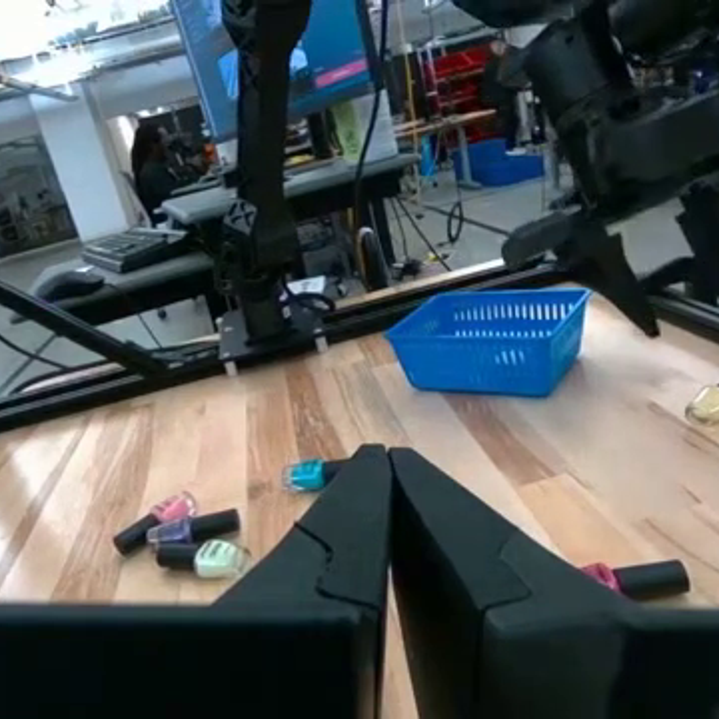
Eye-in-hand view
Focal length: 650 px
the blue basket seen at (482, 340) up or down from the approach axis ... down
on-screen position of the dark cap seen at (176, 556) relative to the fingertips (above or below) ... below
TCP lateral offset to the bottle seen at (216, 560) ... 0.080 m left
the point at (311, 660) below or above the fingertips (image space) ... below
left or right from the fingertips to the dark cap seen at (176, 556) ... left
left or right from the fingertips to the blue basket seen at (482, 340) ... right
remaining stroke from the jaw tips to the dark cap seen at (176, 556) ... 0.246 m
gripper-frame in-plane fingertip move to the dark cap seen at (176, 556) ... 0.108 m left, then 0.206 m down
